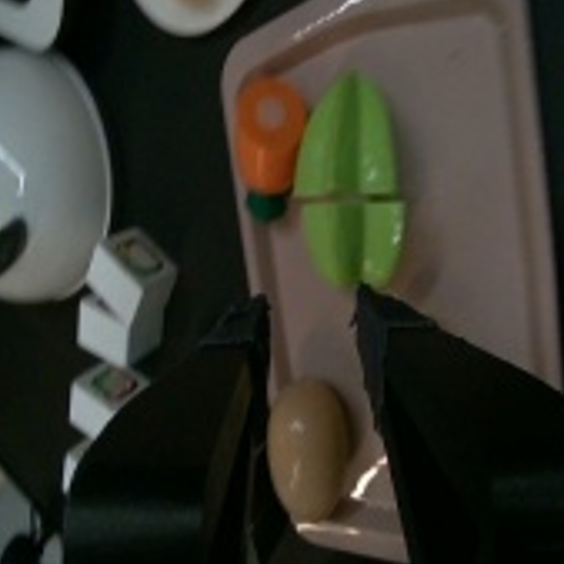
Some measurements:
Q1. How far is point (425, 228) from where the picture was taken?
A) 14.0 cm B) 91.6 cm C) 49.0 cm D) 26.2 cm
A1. D) 26.2 cm

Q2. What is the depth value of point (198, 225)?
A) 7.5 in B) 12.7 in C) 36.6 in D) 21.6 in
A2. B) 12.7 in

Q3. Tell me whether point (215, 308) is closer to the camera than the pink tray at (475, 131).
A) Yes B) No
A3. B) No

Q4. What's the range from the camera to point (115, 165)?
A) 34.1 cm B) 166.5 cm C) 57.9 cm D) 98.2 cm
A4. A) 34.1 cm

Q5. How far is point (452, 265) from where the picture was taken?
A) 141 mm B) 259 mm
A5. B) 259 mm

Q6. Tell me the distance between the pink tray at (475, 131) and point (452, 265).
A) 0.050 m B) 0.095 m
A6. A) 0.050 m

